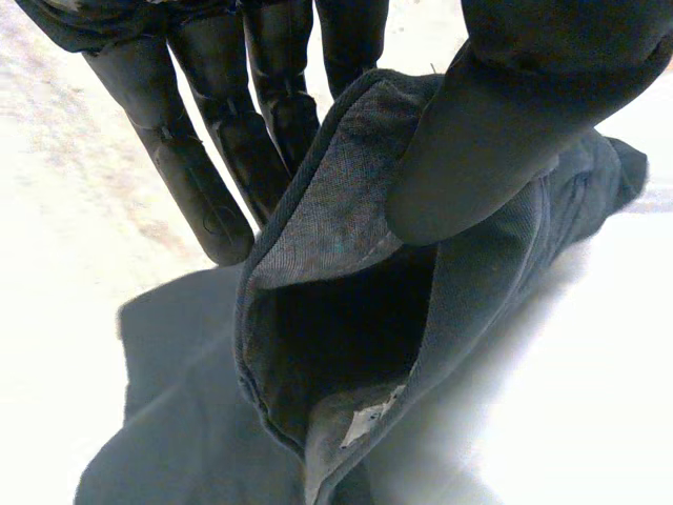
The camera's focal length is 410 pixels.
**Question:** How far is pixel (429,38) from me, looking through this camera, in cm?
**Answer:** 87.7 centimetres, roughly.

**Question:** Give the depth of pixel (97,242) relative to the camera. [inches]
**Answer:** Around 22.8 inches.

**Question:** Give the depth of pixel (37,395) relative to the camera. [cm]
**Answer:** Approximately 55.7 centimetres.

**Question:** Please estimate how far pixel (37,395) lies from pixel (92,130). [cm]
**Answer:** 36.9 centimetres or so.

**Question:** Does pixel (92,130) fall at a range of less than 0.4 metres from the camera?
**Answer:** no

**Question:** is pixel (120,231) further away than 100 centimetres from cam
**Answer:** no

